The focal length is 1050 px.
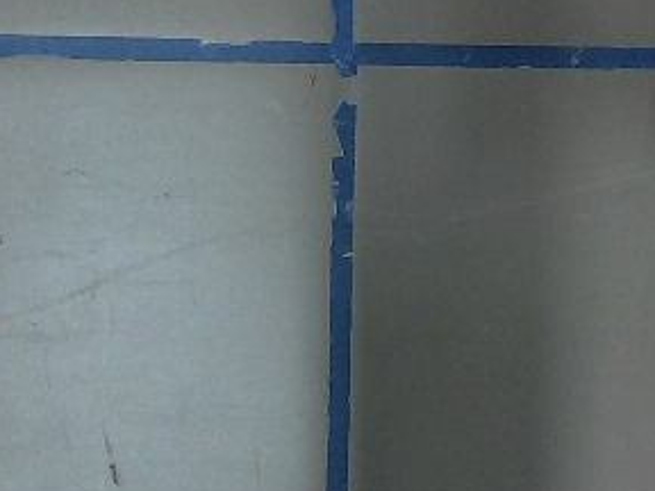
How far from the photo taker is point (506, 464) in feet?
1.636

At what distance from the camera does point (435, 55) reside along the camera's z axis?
1.510 ft

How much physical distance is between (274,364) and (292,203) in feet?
0.246

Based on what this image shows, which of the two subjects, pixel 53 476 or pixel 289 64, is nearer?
pixel 289 64

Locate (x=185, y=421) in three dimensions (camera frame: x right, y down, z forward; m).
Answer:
(-0.064, 0.080, 0.493)

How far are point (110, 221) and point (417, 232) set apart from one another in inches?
5.39

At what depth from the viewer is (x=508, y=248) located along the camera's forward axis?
0.478m

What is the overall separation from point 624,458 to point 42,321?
0.275 meters

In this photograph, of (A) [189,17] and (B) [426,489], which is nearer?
(A) [189,17]

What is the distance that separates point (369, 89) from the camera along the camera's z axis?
463 millimetres

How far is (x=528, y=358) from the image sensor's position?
489 mm

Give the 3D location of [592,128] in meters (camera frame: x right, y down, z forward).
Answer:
(0.119, -0.053, 0.467)

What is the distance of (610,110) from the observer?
46.6 centimetres

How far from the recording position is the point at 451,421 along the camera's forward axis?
0.494m

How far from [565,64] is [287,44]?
12.4 cm

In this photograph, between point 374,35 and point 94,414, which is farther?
point 94,414

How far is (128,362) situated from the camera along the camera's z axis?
19.16 inches

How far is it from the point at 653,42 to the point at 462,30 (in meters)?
0.086

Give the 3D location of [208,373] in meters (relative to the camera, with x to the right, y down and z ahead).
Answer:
(-0.054, 0.058, 0.488)

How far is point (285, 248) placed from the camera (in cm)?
47.7

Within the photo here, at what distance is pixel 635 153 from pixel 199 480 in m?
0.250
